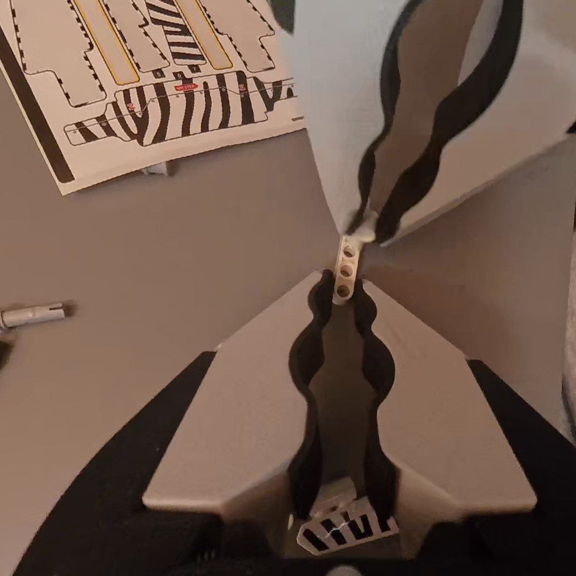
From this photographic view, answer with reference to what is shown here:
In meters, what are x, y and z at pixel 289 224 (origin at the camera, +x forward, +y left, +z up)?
(0.159, -0.003, 0.023)

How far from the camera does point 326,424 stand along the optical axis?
0.450ft

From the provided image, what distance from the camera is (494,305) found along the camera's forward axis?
159mm

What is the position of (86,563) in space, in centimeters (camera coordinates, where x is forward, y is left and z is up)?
(5.9, 2.8, -4.0)

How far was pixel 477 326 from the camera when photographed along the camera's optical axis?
0.507 feet

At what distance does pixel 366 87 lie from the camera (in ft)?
0.28

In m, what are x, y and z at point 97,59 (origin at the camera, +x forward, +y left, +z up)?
(0.167, 0.065, 0.081)

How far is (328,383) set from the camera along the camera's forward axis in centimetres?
14.2

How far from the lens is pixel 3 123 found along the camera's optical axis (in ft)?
0.52

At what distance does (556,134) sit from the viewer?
0.259 ft

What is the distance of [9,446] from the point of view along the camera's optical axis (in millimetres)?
127

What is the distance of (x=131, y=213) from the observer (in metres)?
0.15
